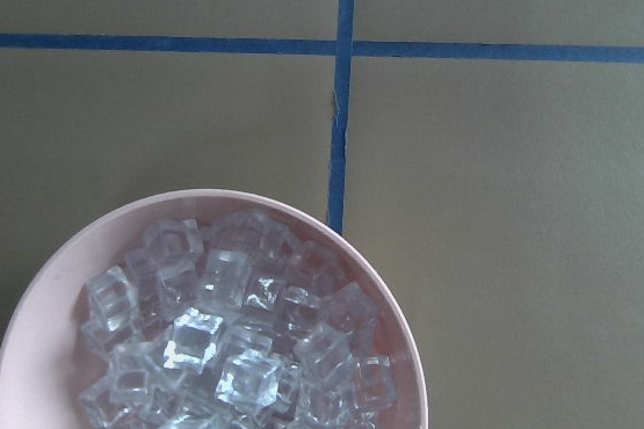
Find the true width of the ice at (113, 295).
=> about 2.8 cm
